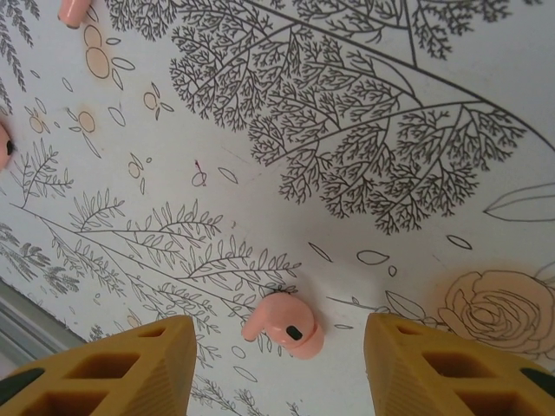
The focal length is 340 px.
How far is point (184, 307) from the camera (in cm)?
14.3
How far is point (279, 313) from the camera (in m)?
0.10
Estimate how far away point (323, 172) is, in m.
0.09
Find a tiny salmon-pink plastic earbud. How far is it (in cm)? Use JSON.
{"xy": [288, 321], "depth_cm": 10.3}
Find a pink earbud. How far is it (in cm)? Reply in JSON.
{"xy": [6, 146], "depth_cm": 15.5}
